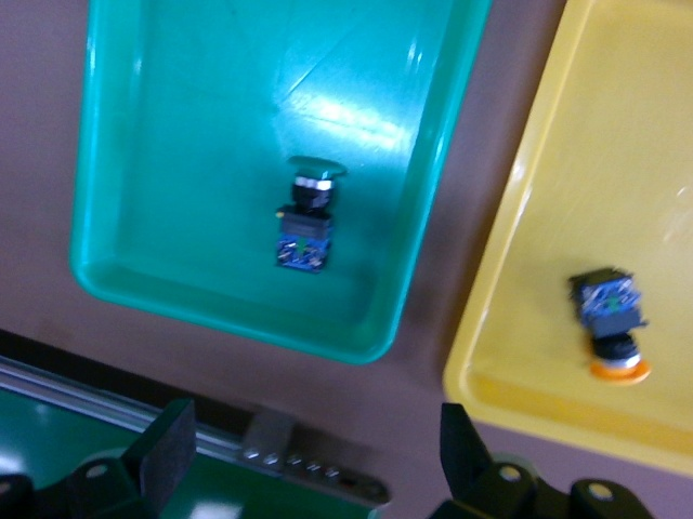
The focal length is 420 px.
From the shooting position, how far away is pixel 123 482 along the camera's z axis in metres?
0.10

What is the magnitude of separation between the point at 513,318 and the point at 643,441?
0.14 meters

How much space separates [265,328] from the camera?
1.052 feet

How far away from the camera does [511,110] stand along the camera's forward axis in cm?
28.8

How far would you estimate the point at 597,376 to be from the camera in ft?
1.02

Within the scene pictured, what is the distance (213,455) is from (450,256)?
0.736 feet

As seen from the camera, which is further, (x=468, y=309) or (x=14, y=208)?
(x=14, y=208)

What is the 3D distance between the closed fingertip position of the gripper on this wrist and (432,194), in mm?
173

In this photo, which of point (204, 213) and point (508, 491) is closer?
point (508, 491)

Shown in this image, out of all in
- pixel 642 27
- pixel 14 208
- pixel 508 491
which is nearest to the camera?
pixel 508 491

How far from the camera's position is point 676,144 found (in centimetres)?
28.5

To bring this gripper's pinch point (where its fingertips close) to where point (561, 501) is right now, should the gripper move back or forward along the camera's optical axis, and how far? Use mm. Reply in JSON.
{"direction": "back", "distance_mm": 63}

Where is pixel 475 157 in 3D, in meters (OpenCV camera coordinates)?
(0.090, -0.074, 0.298)

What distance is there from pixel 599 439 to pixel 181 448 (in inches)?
12.38

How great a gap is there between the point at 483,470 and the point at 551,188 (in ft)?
0.80

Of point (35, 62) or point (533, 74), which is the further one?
point (35, 62)

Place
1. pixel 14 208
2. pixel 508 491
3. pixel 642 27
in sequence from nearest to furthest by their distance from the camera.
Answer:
pixel 508 491 < pixel 642 27 < pixel 14 208

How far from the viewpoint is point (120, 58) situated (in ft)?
0.95

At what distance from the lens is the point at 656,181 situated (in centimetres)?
29.2

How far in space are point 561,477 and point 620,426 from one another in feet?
0.22

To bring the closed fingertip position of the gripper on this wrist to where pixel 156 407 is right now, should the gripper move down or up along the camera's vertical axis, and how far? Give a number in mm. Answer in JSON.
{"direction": "down", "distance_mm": 52}

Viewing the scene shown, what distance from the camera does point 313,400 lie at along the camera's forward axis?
13.92 inches

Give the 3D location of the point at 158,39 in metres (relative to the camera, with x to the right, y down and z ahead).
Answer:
(-0.135, -0.158, 0.295)

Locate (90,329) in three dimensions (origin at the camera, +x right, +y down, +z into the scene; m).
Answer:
(-0.220, 0.058, 0.353)

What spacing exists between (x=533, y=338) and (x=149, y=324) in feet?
1.02

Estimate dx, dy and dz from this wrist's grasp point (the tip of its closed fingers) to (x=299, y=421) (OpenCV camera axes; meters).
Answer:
(-0.032, 0.078, 0.195)

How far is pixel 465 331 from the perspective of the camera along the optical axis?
0.991 ft
